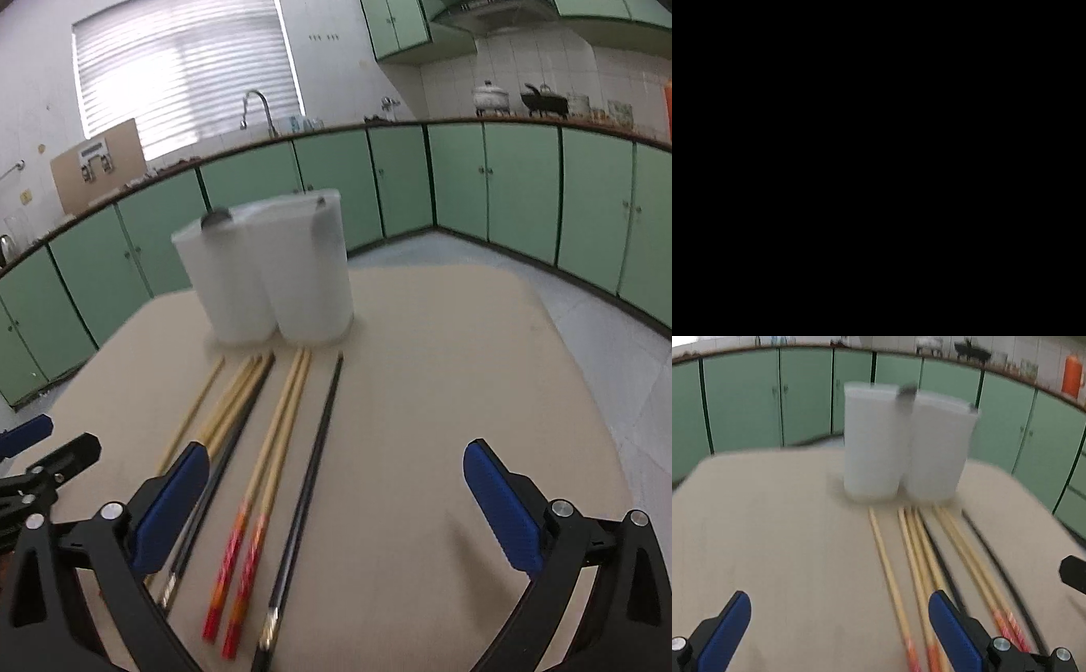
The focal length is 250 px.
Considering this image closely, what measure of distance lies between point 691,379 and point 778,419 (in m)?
0.648

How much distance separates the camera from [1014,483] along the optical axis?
40.0cm

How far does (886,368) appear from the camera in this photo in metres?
1.810

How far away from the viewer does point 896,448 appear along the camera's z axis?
0.248 meters

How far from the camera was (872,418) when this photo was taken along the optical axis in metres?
0.225

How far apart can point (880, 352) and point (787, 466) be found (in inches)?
74.34

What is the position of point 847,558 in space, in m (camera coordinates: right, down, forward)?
(-0.026, 0.045, 0.200)

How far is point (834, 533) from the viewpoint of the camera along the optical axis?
223 mm

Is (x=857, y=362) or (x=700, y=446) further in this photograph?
(x=857, y=362)

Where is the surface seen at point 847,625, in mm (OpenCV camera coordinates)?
(-19, 80, 147)

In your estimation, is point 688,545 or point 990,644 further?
point 688,545

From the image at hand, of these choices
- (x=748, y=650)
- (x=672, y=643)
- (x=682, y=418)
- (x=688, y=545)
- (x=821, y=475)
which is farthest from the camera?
(x=682, y=418)

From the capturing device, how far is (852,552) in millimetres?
206

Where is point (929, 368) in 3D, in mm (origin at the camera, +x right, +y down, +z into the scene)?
(393, -977, 1566)

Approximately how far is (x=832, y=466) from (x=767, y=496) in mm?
110

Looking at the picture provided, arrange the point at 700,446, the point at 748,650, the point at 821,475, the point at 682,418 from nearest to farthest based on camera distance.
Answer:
the point at 748,650
the point at 821,475
the point at 682,418
the point at 700,446

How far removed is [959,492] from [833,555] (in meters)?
0.206

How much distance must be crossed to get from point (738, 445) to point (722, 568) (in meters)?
1.434

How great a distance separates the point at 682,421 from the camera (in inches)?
38.59

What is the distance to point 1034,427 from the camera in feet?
4.041

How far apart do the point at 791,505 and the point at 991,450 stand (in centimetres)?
154.8

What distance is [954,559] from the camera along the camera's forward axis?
217 millimetres

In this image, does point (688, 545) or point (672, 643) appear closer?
point (672, 643)
